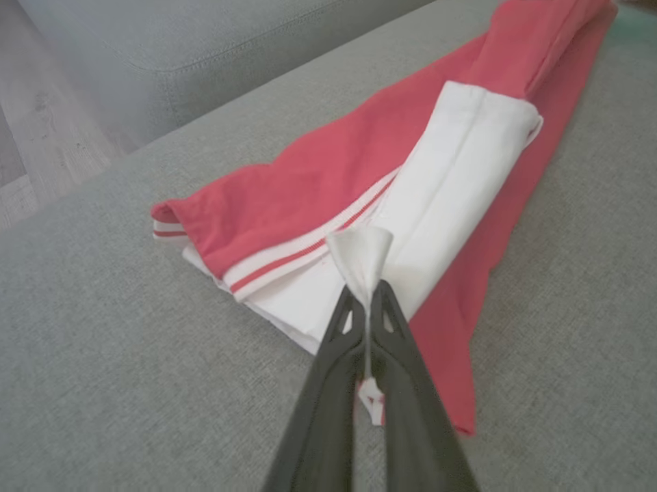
Prompt: I'm trying to figure out how much farther back the surface at (163, 194) is than the surface at (453, 302). Any idea? Report lengths in m. A rough figure will do.
Response: around 0.09 m

Prompt: I'm trying to figure out how much farther back the surface at (196, 97) is than the surface at (528, 393). Any idea? Report lengths in m. A rough figure will do.
Response: around 0.32 m

Prompt: I'm trying to figure out how much farther back the surface at (595, 115) is than the surface at (181, 453). Any idea? Report lengths in m. A rough figure will do.
Response: around 0.07 m

Prompt: Along the viewing direction, how far away is the surface at (521, 120)? Report lengths in m. A rough figure will do.
Response: around 0.13 m

Prompt: Estimate how far the surface at (528, 393) lies from the surface at (453, 302) in the physical scene. Report lengths in m. A rough figure will do.
Response: around 0.05 m

Prompt: Find the distance between the surface at (521, 120) and the surface at (163, 194). Report lengths in m. A rough figure will do.
Response: around 0.22 m

Prompt: How far is it from the surface at (181, 453) over to the surface at (196, 97)? Report lengths in m. A rough figure will do.
Response: around 0.43 m

